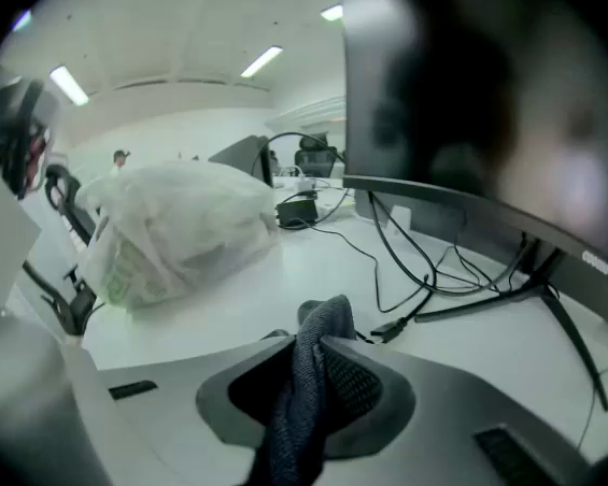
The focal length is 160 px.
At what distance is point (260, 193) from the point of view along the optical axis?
10.05 inches

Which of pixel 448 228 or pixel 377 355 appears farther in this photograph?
pixel 448 228

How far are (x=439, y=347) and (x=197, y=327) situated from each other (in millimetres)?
252

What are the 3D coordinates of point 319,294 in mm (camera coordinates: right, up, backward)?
(18, -61, -188)

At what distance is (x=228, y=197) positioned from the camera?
21.3cm

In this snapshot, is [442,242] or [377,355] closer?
[377,355]

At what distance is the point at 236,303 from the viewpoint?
18.3 centimetres

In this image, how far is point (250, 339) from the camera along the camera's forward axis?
140 mm

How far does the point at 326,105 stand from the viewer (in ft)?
9.096

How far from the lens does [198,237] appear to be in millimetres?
188

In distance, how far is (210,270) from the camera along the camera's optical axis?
0.702 ft

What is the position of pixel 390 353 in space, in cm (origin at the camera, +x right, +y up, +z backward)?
(4.4, -5.6, -6.6)

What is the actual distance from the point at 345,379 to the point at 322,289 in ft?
0.421

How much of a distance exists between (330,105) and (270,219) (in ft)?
12.161

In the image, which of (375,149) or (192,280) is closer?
(375,149)

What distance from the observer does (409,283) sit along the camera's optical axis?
183 millimetres

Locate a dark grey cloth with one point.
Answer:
(302, 403)

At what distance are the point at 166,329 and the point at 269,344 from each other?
0.165m
